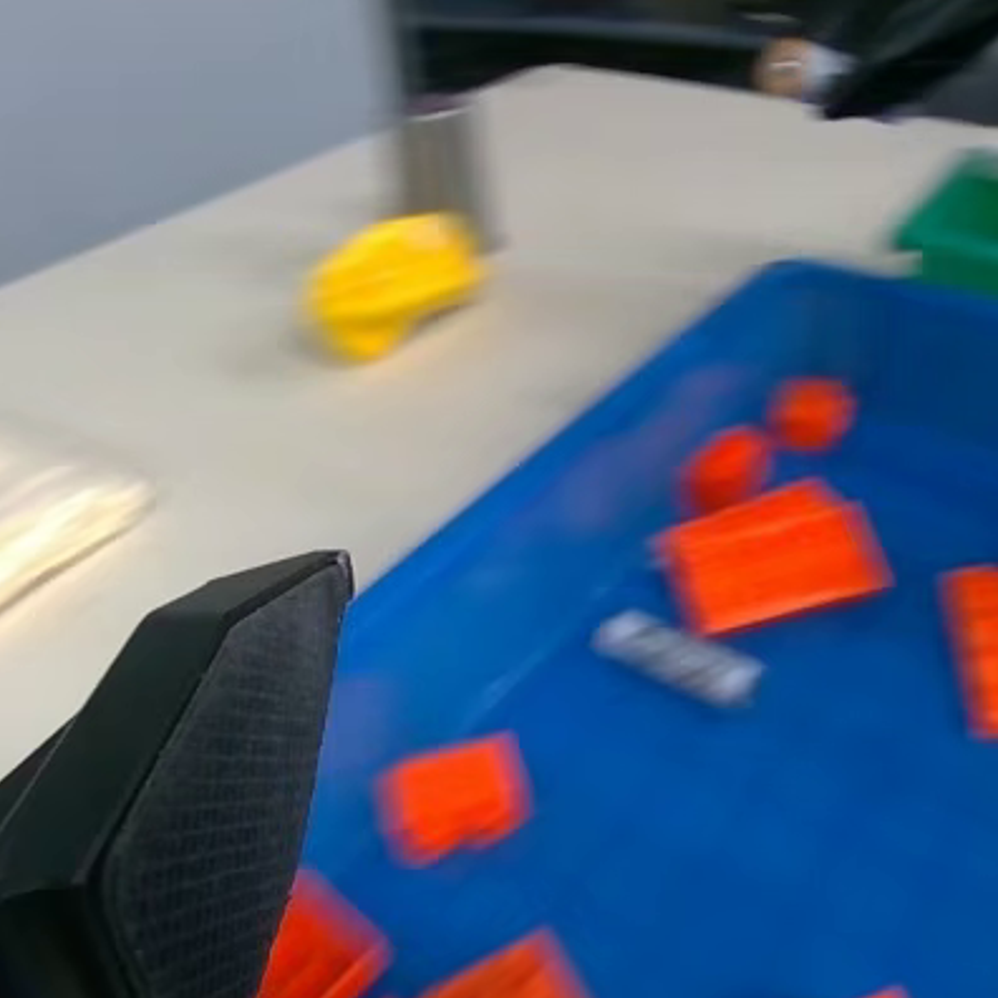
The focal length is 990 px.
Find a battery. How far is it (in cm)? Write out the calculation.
Location: (696, 669)
Endpoints: (603, 625), (751, 690)
Size in pixels = √((751 − 603)² + (690 − 625)²) = 162 px
Physical size ≈ 4.8 cm
Distance from the camera = focal length × physical size / size in pixels = 990 × 4.8 / 162 = 29.3 cm
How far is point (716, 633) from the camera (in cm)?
29.7
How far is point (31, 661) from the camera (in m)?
0.318
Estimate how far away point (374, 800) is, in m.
0.252
